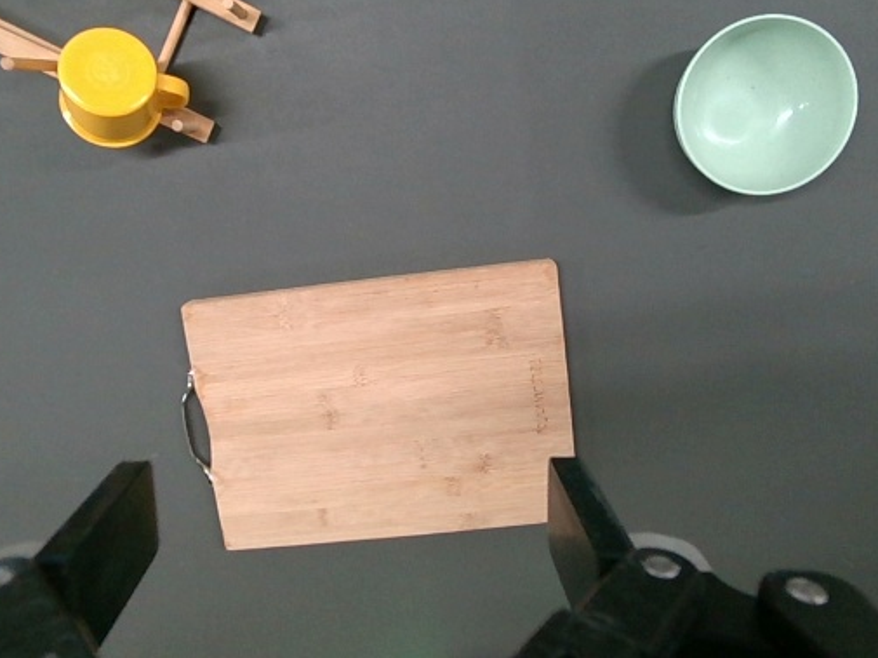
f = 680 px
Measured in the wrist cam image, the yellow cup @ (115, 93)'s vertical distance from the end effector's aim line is 5.7 inches up.
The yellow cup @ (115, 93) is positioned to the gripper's left.
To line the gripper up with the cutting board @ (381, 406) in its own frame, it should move 0.1 inches left and 4.6 inches down.
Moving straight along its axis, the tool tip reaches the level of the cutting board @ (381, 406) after 16.7 inches.
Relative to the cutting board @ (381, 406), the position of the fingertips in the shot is lower.
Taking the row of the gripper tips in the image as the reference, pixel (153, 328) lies above it.
